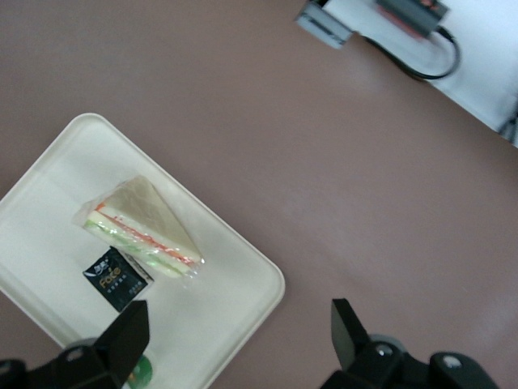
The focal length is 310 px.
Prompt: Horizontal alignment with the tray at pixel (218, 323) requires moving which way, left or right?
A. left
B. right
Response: A

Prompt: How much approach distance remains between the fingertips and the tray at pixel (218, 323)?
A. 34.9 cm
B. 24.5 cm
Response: B

